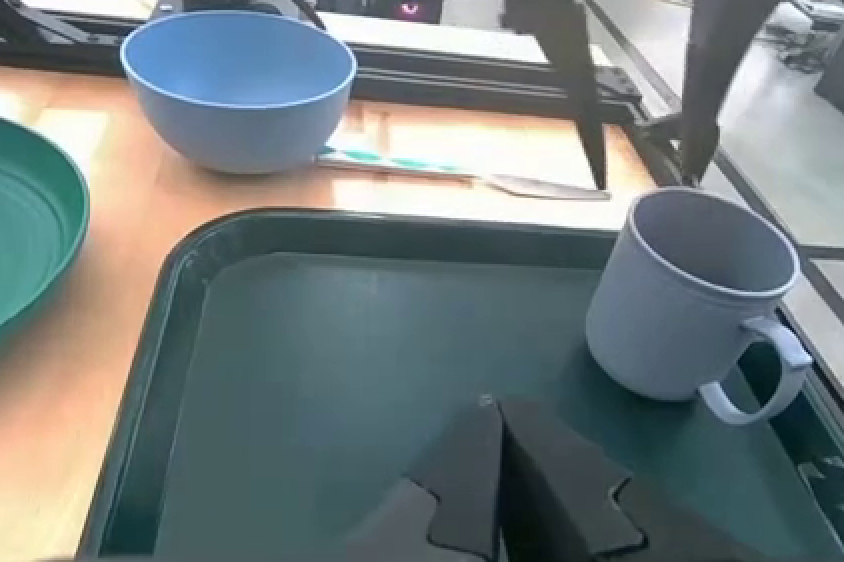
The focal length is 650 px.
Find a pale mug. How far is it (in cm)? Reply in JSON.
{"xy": [683, 295], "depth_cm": 30.8}
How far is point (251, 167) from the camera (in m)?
0.42
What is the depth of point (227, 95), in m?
0.49
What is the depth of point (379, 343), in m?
0.36
